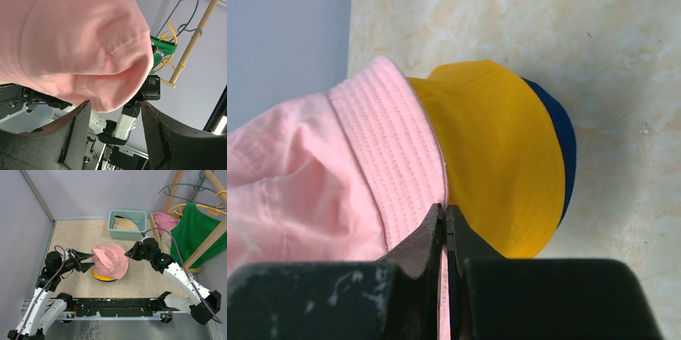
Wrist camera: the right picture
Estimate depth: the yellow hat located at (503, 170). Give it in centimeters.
20.5 centimeters
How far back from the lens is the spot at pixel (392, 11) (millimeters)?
546 millimeters
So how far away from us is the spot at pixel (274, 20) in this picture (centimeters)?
61.6 centimeters
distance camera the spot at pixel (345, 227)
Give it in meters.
0.183 meters
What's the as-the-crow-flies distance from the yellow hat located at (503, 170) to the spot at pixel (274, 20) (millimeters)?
691 millimeters
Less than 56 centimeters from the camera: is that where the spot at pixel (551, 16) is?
yes
